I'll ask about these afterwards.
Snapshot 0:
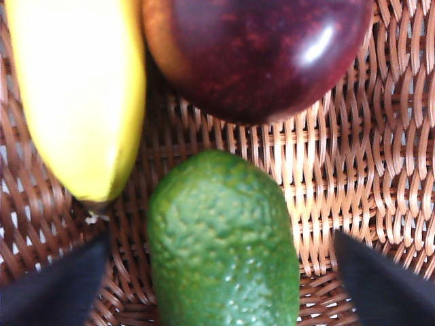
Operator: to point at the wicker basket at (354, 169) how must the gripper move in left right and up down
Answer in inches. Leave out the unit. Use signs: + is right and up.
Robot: 2.5, 0.6
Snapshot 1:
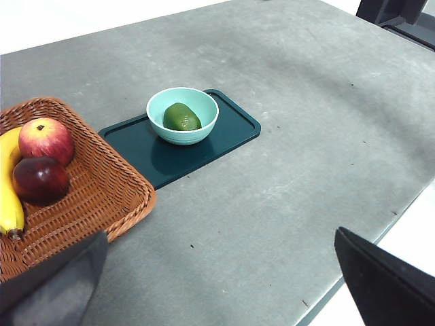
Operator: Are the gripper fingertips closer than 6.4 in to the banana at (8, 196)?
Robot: no
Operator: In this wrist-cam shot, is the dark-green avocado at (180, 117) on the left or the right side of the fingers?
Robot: left
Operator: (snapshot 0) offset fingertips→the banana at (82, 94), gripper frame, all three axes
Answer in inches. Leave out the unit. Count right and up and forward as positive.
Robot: -1.8, 2.2, -0.3
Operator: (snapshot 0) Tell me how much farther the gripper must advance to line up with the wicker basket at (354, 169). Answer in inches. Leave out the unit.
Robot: 1.5
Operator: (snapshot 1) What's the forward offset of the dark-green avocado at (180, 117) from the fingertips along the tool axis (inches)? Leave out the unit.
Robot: 16.5
